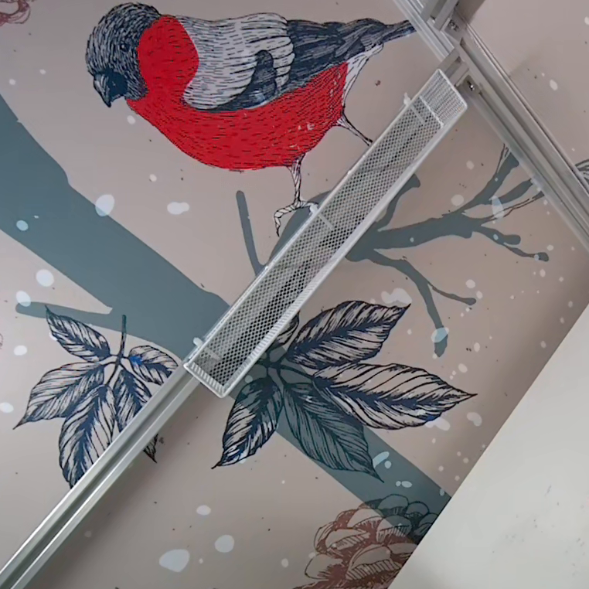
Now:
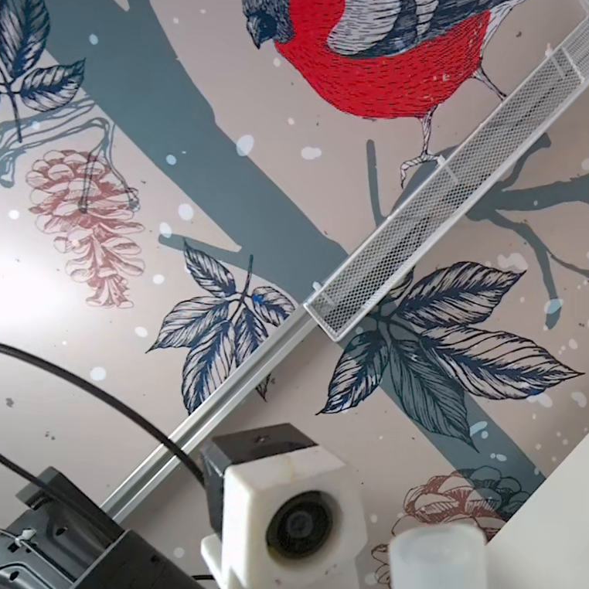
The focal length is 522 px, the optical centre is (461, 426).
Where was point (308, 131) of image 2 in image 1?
[172, 186]
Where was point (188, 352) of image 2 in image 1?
[63, 422]
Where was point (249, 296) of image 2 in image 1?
[126, 357]
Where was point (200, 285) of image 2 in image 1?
[69, 351]
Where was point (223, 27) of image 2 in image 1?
[67, 86]
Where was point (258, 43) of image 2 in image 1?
[108, 101]
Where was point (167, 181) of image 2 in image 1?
[19, 247]
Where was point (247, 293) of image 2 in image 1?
[123, 354]
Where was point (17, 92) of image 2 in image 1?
out of view
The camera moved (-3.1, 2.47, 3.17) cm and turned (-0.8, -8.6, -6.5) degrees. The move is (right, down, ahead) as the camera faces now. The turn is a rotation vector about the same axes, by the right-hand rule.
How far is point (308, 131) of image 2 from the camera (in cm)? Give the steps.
Same point in image 1: (172, 186)
Lens distortion: small, but non-square pixels can throw off triangulation
Depth ≈ 64.0 cm
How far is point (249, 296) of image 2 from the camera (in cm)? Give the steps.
Same point in image 1: (126, 357)
Lens distortion: small, but non-square pixels can throw off triangulation
Depth ≈ 65.3 cm
